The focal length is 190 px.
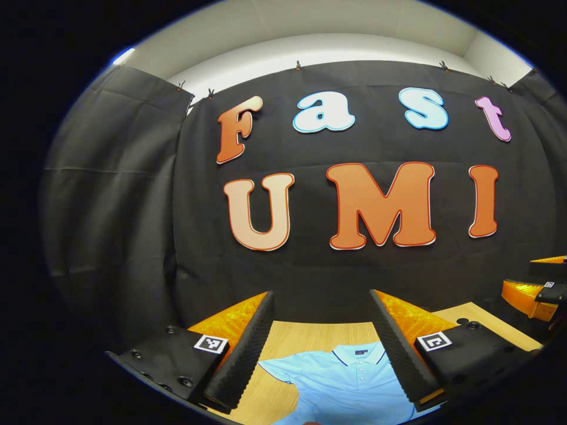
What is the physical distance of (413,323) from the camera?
2.85 inches

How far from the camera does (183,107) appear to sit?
3.063 feet

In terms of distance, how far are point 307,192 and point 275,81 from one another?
740 mm

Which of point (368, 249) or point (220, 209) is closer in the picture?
point (368, 249)

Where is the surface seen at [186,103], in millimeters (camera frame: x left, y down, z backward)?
(704, -820, -954)

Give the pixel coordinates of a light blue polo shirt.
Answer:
(344, 383)

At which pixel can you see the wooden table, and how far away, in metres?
[308,337], 0.532 metres

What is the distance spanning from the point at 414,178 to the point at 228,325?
634 mm

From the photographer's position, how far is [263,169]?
2.362ft

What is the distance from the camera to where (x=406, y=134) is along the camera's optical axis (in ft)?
1.675

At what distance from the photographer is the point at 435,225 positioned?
17.70 inches

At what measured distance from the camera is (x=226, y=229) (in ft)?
2.521

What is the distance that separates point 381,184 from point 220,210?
652 mm

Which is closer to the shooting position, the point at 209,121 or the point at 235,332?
the point at 235,332

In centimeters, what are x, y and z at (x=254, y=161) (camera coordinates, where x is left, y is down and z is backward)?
(12.6, -23.5, -74.6)

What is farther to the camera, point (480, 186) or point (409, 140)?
point (409, 140)

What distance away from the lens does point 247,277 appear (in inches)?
28.31

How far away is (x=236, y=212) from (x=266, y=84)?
77.5cm

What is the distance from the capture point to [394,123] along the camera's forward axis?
0.532m
